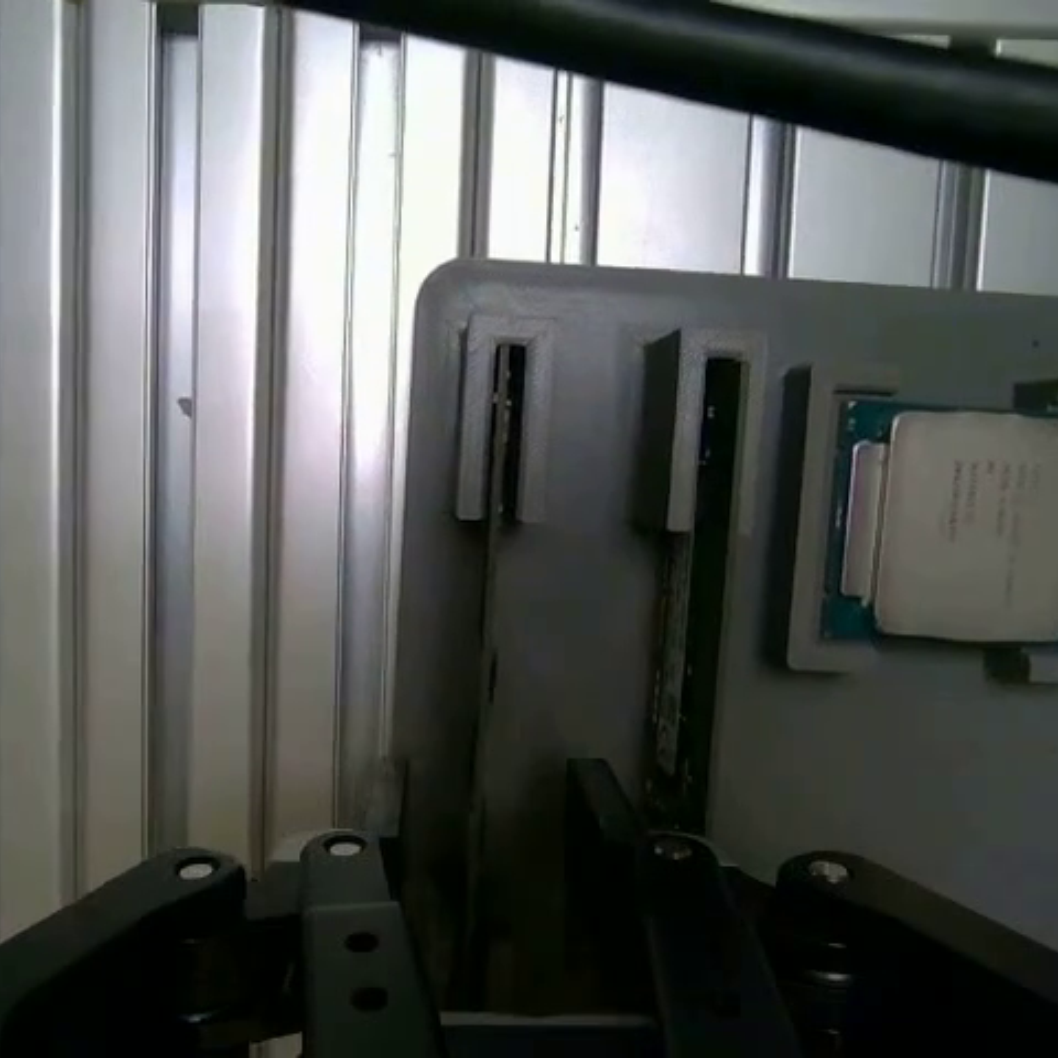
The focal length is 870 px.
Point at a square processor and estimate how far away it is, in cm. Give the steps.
Pixel: (968, 512)
Edges: (962, 639), (976, 411)
Span in pixels = sqrt((976 - 962)**2 + (639 - 411)**2) = 228 px
Real span ~ 4.2 cm
Distance from the camera = focal length * real span / span in pixels = 870 * 4.2 / 228 = 16.0 cm
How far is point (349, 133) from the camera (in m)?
0.176
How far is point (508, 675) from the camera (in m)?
0.173
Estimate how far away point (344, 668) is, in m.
0.183
